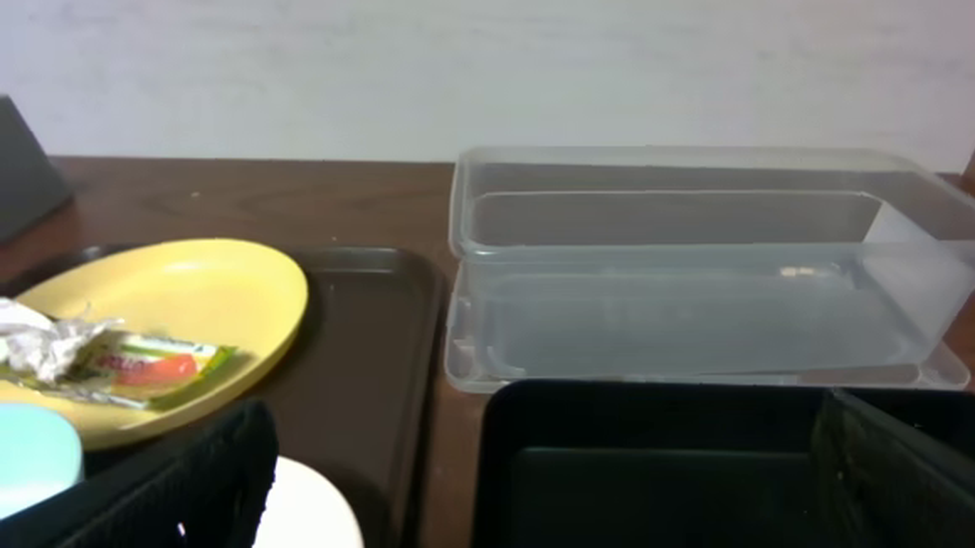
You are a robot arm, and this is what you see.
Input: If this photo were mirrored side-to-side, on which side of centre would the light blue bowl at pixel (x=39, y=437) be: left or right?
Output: Right.
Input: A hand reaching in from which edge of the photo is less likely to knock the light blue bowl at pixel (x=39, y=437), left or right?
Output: Right.
